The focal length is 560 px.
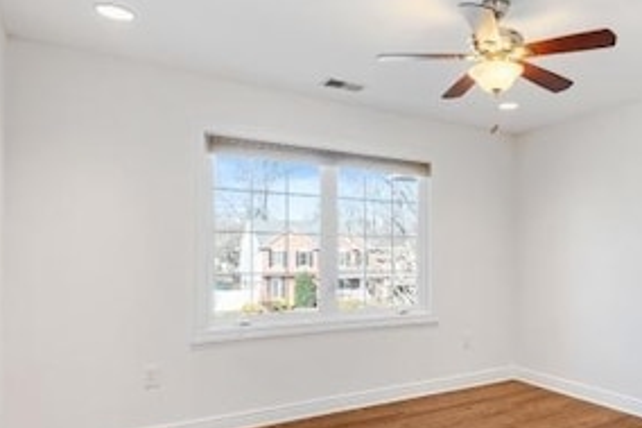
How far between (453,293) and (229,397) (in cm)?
195

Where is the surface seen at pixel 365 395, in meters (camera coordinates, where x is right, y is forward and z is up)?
(0.37, 4.38, -1.41)

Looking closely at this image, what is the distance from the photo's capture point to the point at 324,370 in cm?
429

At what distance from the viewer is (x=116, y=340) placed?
12.4 feet

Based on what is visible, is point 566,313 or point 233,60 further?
point 566,313

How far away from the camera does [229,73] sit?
3.99 metres

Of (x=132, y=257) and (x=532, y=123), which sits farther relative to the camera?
(x=532, y=123)

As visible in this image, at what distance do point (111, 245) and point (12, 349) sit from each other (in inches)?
28.6

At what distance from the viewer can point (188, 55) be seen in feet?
12.2

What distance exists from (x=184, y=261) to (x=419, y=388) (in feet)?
6.77

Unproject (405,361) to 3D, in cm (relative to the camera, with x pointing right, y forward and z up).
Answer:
(71, 454, -121)

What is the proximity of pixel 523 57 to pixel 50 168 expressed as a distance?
8.86 feet

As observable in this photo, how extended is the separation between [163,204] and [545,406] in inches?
120

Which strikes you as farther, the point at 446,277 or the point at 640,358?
the point at 446,277

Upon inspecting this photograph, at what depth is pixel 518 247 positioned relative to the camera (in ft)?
16.4

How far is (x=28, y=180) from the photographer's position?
3672 mm

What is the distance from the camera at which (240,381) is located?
4054 millimetres

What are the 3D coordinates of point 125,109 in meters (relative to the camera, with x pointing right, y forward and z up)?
(-1.09, 3.88, 0.61)

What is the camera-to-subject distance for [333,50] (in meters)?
3.37

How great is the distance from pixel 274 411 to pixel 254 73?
2283 millimetres

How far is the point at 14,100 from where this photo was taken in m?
3.67
